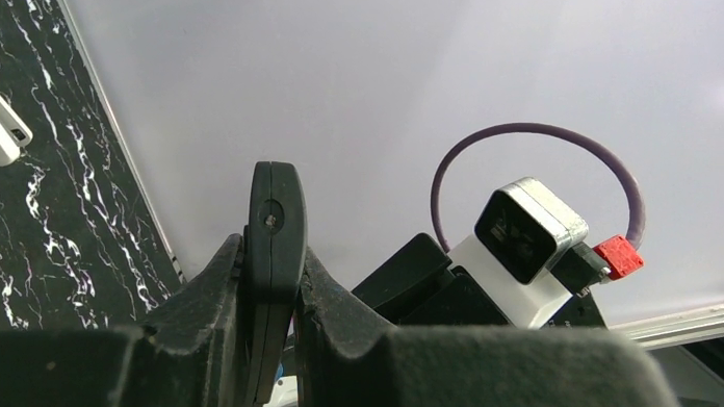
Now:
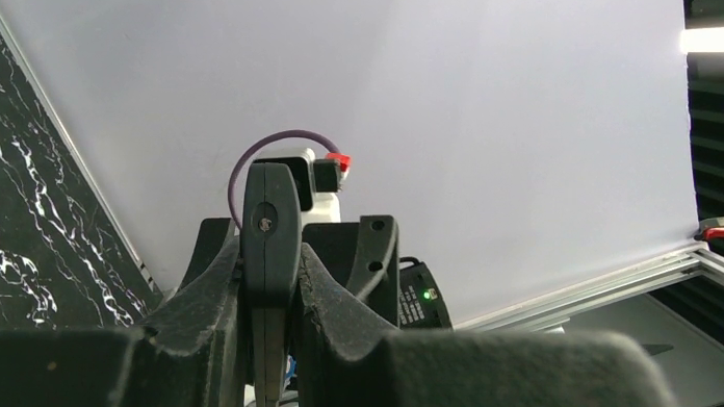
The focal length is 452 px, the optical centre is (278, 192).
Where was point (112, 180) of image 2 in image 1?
[154, 171]
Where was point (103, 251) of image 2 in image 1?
[140, 240]
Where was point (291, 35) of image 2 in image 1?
[348, 44]
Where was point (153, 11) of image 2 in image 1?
[213, 8]
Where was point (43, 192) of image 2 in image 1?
[90, 176]
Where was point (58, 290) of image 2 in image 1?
[97, 276]
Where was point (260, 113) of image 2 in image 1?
[308, 119]
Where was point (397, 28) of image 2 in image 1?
[457, 47]
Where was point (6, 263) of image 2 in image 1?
[53, 244]
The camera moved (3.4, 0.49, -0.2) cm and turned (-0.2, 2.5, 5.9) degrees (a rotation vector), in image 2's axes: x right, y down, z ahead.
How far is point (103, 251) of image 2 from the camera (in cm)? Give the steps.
Same point in image 1: (140, 240)
Lens distortion: small
Corrected for the turn = (140, 240) rotated by (0.2, -2.5, -5.9) degrees = (124, 254)
Shift in x = 124 - 103 = 21 px
Pixels from centre = 124 - 278 = -154 px
Depth = (focal length * move right - pixels from centre * move ahead) / shift = (452 * 3.4 - (-154) * (-0.2)) / 21 = (1536.8 - 30.8) / 21 = 1506 / 21 = 71.7 cm
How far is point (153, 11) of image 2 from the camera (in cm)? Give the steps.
Same point in image 1: (213, 8)
Lens distortion: small
Corrected for the turn = (213, 8) rotated by (0.2, -2.5, -5.9) degrees = (174, 13)
Shift in x = 174 - 153 = 21 px
Pixels from centre = 174 - 278 = -104 px
Depth = (focal length * move right - pixels from centre * move ahead) / shift = (452 * 3.4 - (-104) * (-0.2)) / 21 = (1536.8 - 20.8) / 21 = 1516 / 21 = 72.2 cm
